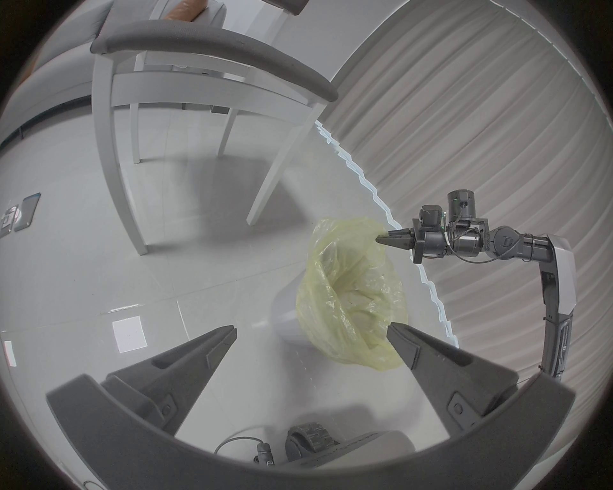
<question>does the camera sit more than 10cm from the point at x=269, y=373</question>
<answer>yes</answer>
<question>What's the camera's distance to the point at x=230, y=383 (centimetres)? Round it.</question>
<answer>The camera is 29cm from the point at x=230, y=383.</answer>
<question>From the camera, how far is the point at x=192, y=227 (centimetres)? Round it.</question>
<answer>It's about 42cm away.</answer>
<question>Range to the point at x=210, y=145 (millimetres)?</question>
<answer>Approximately 612mm.</answer>
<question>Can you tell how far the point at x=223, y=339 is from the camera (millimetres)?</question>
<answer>It's about 76mm away.</answer>
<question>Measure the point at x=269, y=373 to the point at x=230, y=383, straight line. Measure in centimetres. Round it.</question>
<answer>Around 10cm, point to point.</answer>
